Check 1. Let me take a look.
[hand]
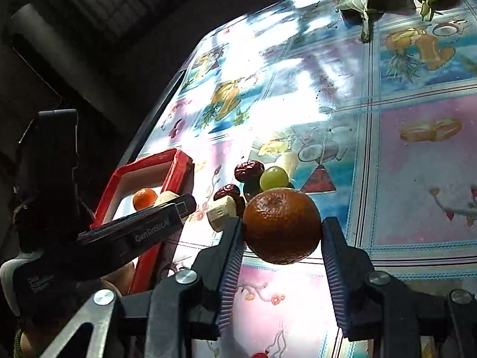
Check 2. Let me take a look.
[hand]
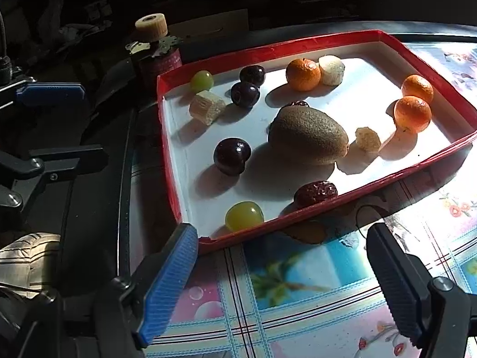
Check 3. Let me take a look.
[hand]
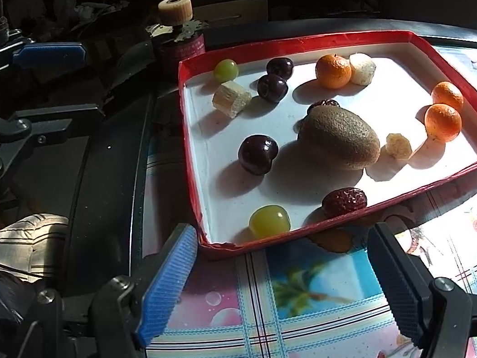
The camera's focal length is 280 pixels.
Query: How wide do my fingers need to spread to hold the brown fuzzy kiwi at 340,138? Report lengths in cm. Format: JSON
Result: {"result_cm": 5.9}
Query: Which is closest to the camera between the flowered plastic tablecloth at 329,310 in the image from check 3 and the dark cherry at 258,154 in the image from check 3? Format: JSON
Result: {"result": "flowered plastic tablecloth"}
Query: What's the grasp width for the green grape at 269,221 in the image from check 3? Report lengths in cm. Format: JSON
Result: {"result_cm": 2.6}
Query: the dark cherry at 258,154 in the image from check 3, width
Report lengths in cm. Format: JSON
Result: {"result_cm": 2.7}
